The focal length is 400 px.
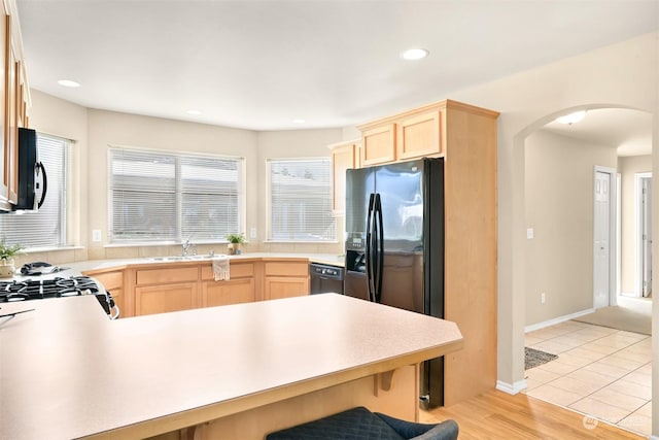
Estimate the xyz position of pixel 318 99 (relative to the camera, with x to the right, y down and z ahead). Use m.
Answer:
(-0.10, -1.15, 3.83)

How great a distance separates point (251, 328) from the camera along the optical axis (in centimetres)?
146

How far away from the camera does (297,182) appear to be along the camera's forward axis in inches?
204

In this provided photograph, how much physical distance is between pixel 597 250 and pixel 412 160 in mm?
4323

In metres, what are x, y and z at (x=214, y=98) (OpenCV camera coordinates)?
(-1.08, -1.15, 3.79)

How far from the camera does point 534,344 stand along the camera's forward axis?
4.29 m

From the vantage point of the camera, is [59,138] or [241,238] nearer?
[59,138]

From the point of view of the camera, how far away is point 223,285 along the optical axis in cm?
438

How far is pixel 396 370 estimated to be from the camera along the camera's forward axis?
5.03ft

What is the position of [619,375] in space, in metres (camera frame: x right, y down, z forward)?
(2.48, 1.33, 3.45)

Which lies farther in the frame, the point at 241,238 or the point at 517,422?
the point at 241,238

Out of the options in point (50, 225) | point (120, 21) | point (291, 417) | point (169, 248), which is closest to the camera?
point (291, 417)

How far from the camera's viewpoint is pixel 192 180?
4.86 meters

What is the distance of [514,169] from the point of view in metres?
3.12

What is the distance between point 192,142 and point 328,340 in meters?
4.09

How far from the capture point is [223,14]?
223 cm

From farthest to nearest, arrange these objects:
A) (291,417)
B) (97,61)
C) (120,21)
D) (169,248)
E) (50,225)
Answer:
(169,248), (50,225), (97,61), (120,21), (291,417)

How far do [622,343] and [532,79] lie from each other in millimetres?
3162

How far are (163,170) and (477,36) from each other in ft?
11.9

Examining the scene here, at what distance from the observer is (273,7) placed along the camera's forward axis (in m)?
2.15

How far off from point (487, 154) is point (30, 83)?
12.5ft

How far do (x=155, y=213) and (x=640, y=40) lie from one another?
4.58 m

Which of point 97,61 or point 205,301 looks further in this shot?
point 205,301
